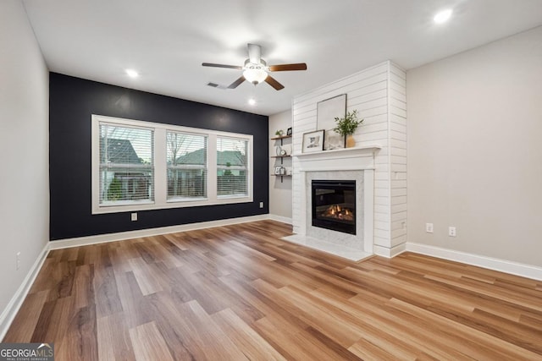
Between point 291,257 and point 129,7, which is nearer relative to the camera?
point 129,7

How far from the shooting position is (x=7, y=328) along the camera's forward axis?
1715 millimetres

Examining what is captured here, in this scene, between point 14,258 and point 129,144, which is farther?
point 129,144

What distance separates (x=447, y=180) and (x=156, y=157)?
4.86 meters

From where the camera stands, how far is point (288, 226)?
529 centimetres

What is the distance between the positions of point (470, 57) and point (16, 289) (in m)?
5.45

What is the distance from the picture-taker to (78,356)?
1.45 meters

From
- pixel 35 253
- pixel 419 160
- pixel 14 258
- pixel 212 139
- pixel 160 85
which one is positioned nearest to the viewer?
pixel 14 258

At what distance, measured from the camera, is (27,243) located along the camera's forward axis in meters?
2.41

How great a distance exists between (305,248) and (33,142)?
147 inches

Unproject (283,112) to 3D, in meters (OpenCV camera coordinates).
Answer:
(0.31, -1.70, 5.90)

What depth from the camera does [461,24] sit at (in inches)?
98.6

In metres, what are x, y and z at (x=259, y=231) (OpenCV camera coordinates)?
(-0.24, 1.05, 4.86)

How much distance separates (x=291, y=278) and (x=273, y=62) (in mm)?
2911

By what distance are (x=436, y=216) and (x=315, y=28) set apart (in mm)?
2931

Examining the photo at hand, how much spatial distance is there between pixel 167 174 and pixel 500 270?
5324mm

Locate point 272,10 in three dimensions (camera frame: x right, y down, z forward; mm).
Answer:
(13, -1681, 2320)

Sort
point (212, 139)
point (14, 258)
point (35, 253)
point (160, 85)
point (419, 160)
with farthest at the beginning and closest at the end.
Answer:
point (212, 139)
point (160, 85)
point (419, 160)
point (35, 253)
point (14, 258)

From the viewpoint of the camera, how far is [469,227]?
9.82 feet

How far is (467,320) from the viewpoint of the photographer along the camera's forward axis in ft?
5.97

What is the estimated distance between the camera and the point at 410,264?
301cm

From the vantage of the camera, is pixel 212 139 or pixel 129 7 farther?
pixel 212 139

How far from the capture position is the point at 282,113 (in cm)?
593
